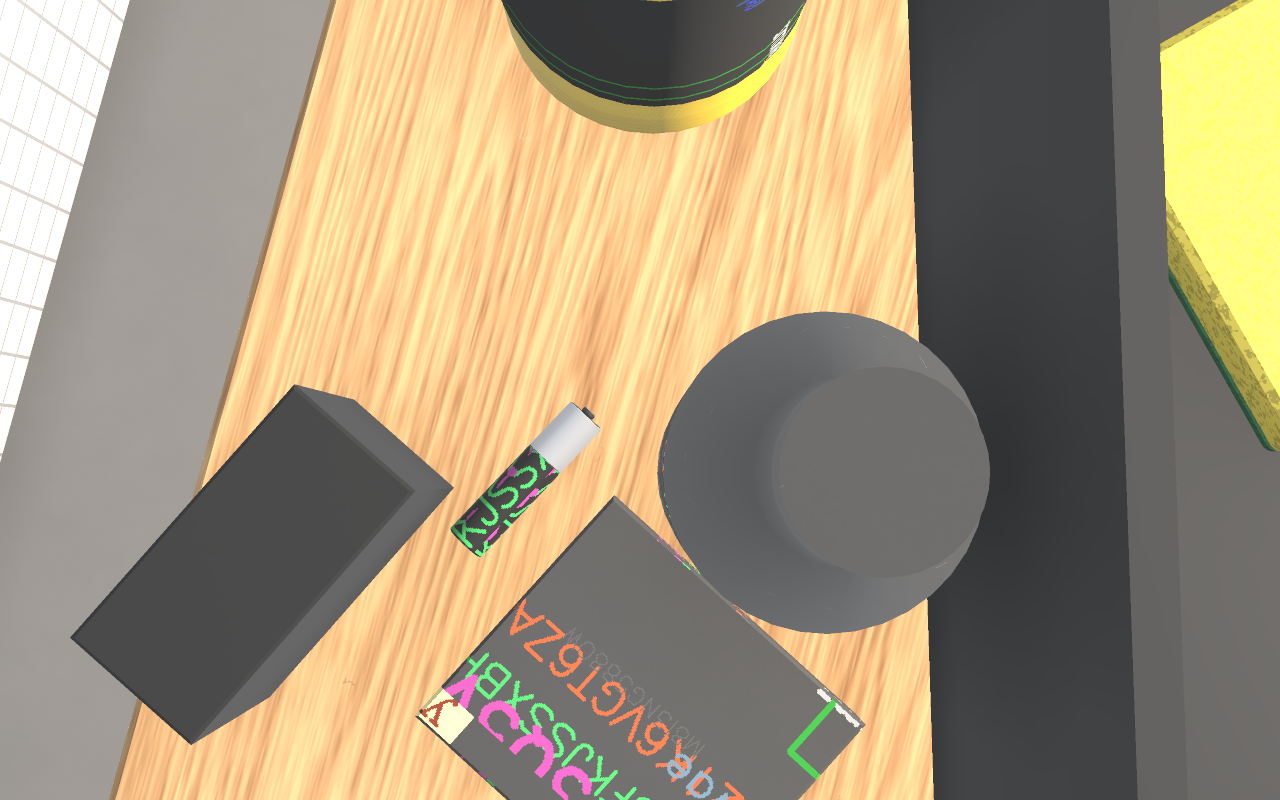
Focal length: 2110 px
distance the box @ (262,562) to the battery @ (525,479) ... 99 mm
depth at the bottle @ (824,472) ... 300 mm
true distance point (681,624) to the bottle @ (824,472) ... 209 mm
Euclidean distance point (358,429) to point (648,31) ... 113 mm
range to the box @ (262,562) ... 435 mm
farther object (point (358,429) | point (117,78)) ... point (117,78)
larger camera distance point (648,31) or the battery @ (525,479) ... the battery @ (525,479)
